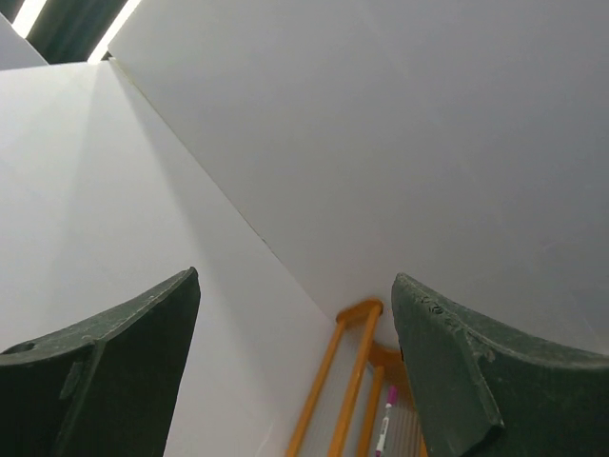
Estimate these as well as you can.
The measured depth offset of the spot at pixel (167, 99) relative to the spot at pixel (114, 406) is sixty centimetres.
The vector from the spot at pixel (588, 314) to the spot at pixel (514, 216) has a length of twenty-two centimetres.
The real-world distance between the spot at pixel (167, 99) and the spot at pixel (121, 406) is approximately sixty-nine centimetres.
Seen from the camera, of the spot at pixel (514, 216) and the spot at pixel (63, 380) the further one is the spot at pixel (514, 216).
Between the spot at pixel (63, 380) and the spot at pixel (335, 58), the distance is sixty-one centimetres.
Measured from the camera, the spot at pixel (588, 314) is sixty-three centimetres away.
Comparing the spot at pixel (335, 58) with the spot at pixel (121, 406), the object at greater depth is the spot at pixel (335, 58).
